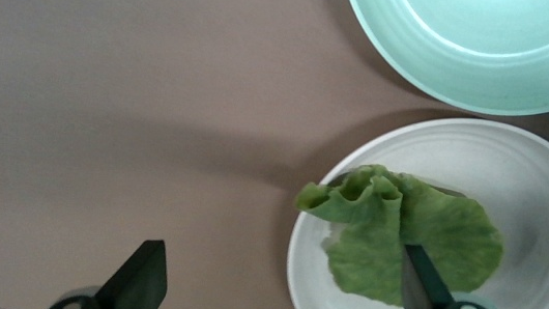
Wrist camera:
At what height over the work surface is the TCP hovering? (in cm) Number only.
9.8
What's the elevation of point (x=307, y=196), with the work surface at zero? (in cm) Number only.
3.4
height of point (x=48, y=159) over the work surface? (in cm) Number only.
0.0
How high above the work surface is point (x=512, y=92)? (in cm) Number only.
1.7
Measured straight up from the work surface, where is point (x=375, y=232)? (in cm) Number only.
2.2
